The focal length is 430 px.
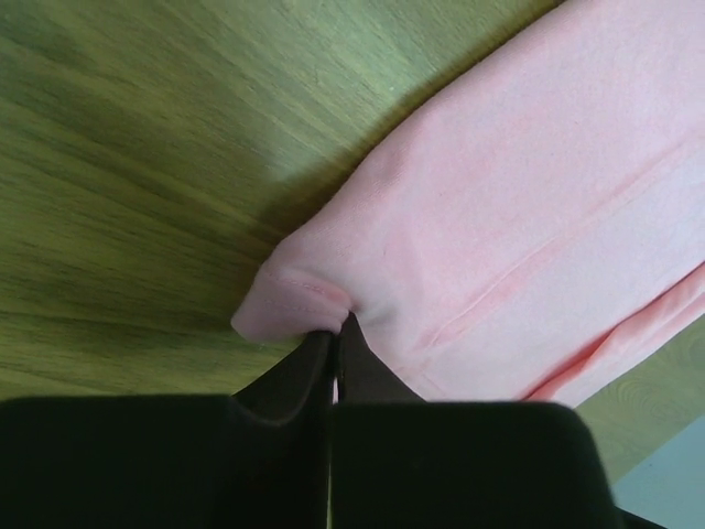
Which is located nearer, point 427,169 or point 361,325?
point 427,169

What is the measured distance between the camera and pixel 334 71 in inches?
3.95

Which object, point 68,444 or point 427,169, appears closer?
point 68,444

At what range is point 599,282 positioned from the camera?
220 millimetres

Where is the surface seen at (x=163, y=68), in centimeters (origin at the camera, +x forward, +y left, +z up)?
(8.6, 3.8, 4.0)

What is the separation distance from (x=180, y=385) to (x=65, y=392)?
3.2 cm

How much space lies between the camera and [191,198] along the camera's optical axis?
4.11 inches

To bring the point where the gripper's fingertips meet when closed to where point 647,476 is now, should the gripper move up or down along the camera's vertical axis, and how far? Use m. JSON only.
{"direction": "down", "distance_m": 0.304}

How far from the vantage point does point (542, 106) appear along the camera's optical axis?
0.430 feet

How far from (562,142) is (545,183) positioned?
0.015 metres

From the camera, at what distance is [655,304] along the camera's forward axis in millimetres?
267

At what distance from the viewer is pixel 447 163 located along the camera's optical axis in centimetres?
12.8

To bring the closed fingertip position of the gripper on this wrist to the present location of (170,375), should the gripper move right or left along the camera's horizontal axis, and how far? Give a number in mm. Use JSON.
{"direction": "left", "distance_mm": 52}

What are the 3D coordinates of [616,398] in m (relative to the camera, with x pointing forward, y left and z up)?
(0.374, -0.229, -0.113)

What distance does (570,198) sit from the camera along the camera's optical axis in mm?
166

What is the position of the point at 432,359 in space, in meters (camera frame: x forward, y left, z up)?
(0.194, -0.035, -0.040)

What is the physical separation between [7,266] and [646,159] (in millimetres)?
213

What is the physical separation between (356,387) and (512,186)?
0.321 ft

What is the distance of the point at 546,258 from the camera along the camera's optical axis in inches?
7.25

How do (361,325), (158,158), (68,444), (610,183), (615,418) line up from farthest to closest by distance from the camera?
(615,418)
(610,183)
(361,325)
(158,158)
(68,444)

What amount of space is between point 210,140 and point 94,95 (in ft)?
0.078

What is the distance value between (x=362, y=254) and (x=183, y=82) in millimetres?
65

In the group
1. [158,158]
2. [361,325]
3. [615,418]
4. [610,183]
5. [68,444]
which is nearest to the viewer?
[68,444]

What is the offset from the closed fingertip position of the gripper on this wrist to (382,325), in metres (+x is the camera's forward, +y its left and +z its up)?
(0.009, -0.016, -0.002)

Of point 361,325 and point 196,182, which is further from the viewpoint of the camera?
point 361,325

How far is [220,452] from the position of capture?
0.128 ft

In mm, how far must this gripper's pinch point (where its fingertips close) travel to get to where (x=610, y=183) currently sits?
123
